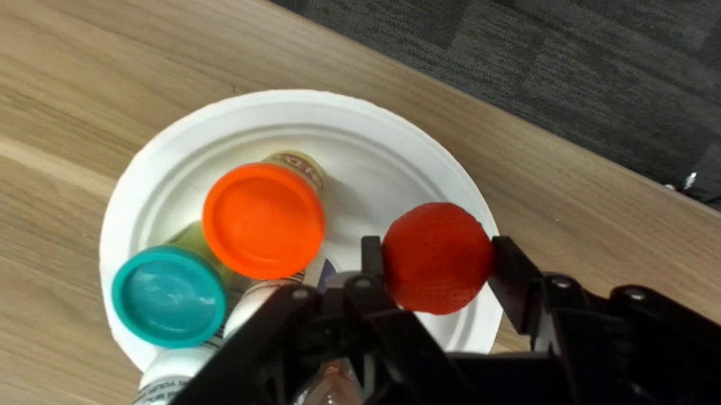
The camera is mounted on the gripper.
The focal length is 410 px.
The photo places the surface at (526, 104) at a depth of 124 cm.
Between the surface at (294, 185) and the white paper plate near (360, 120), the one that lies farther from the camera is the white paper plate near (360, 120).
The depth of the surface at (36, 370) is 27 cm.
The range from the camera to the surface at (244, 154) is 21 cm.
